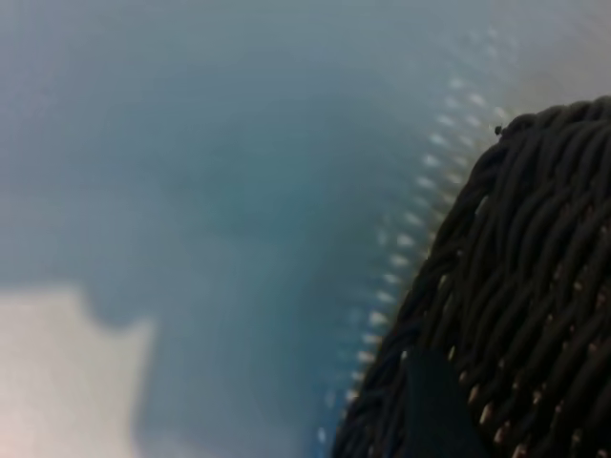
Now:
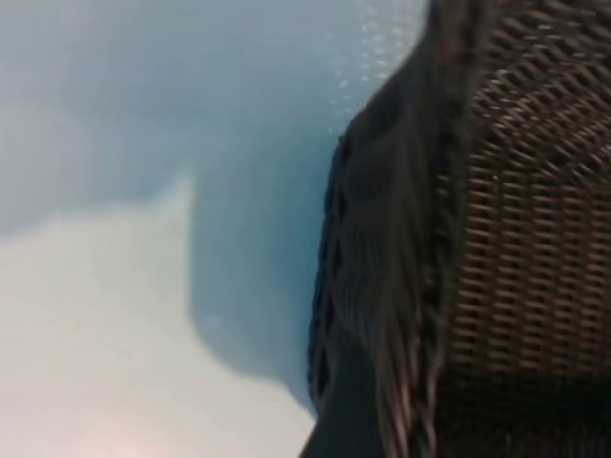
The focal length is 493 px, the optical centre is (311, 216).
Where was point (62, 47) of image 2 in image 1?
out of view
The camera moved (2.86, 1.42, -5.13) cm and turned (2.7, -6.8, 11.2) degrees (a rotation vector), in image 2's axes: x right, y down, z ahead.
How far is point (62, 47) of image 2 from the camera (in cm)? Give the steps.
In image 1: out of view, so can't triangulate
Estimated depth ≈ 17.8 cm
